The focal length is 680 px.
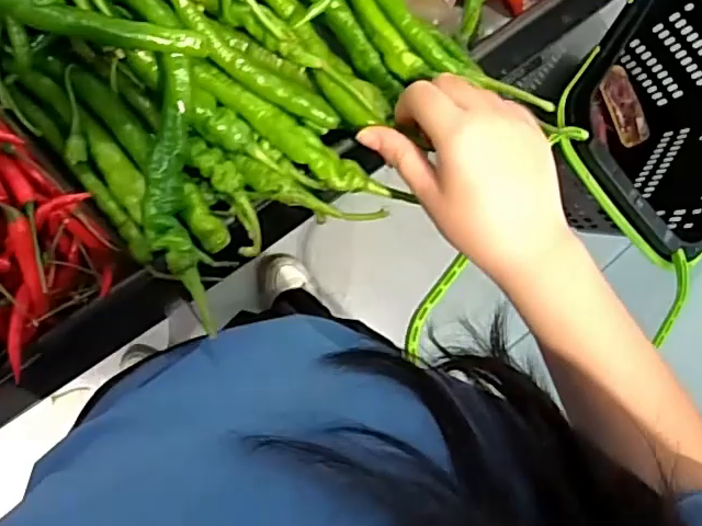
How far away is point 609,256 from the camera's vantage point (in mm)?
1331

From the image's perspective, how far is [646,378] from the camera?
351 millimetres

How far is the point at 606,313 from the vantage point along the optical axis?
0.36 m

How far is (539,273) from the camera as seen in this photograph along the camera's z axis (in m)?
0.35

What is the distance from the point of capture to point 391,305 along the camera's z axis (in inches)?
54.04

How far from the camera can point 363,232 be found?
53.80 inches

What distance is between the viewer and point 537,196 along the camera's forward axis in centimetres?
35.3

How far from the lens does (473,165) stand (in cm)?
34.6
